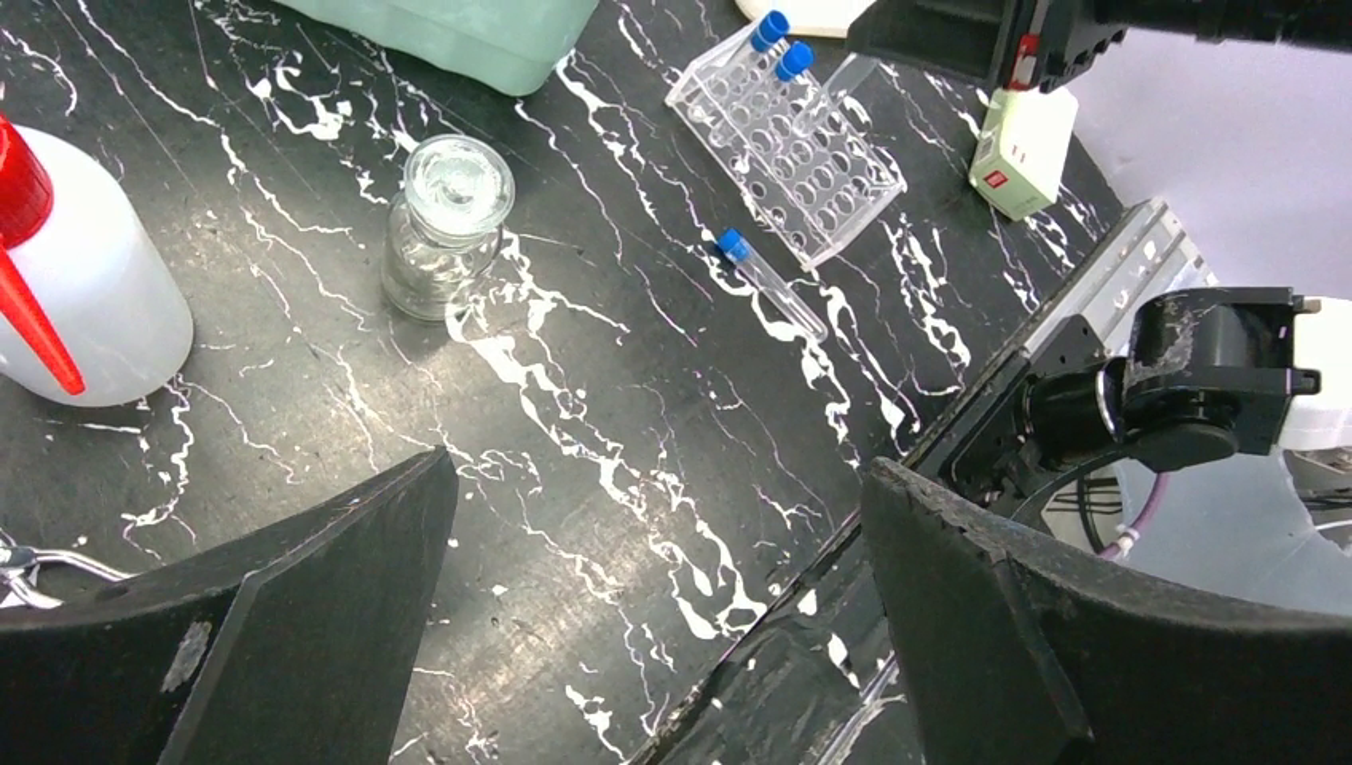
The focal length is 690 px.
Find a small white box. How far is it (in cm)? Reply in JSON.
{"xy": [1030, 118], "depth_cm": 50.1}
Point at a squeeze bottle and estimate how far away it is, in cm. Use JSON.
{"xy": [96, 327], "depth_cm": 19.6}
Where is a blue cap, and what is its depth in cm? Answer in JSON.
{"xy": [796, 62], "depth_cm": 33.6}
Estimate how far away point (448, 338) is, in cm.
31.7
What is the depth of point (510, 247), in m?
0.34
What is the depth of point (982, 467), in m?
0.43
